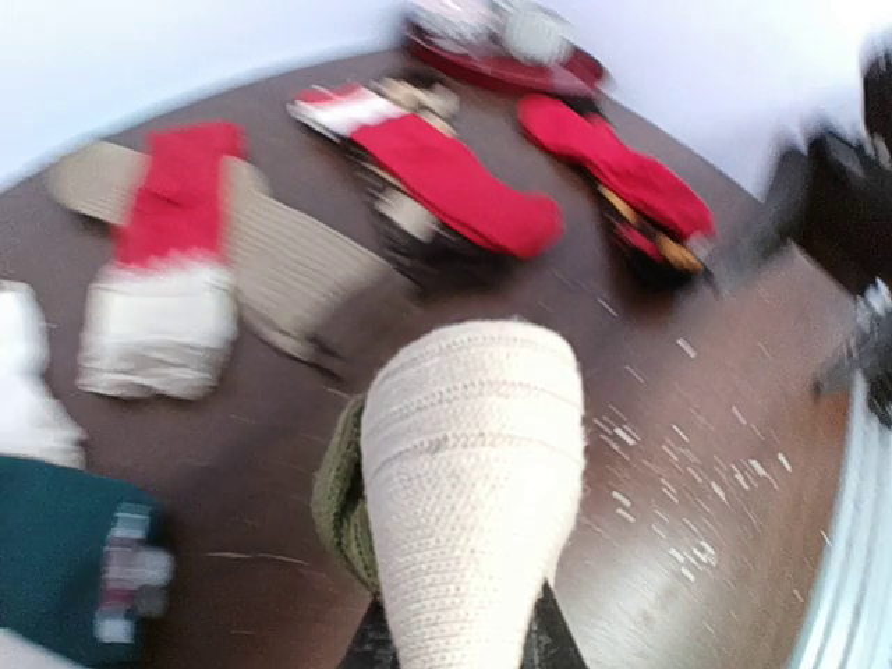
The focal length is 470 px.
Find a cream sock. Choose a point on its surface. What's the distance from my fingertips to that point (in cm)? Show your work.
Where the fingertips would meet: pixel (462, 587), depth ~ 9.3 cm
Cream sock: pixel (475, 445), depth ~ 7.9 cm
Forward = object depth - fingertip depth = 7.9 - 9.3 = -1.4 cm
Right of the fingertips ~ 0.2 cm
Down from the fingertips ~ -3.6 cm
Straight-line distance = sqrt(forward**2 + right**2 + down**2) = sqrt((-1.4)**2 + 0.2**2 + (-3.6)**2) = 3.9 cm
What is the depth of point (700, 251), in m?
0.383
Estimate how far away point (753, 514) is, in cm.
25.4
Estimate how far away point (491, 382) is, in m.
0.085
